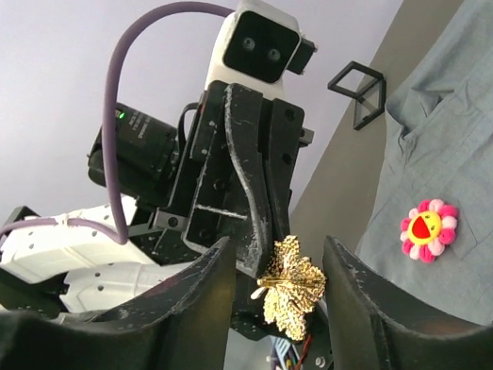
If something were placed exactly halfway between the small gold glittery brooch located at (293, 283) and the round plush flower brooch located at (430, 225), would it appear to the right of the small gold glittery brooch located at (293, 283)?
yes

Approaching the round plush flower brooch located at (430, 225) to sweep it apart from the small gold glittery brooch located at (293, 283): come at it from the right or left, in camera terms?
left

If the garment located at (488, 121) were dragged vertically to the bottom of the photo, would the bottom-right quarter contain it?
yes

